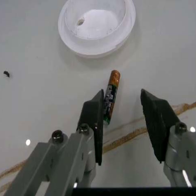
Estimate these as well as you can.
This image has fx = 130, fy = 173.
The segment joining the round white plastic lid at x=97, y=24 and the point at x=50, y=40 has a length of 5.5 centimetres.
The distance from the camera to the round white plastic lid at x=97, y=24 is 15.0 centimetres.
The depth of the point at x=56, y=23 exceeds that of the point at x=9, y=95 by 2.8 centimetres.
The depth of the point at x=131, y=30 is 13.6 centimetres.
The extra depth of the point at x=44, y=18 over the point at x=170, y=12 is 3.3 centimetres.
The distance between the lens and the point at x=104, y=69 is 12.9 centimetres.
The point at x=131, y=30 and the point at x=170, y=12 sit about 4.9 centimetres from each other.
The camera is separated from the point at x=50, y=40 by 15.6 centimetres.
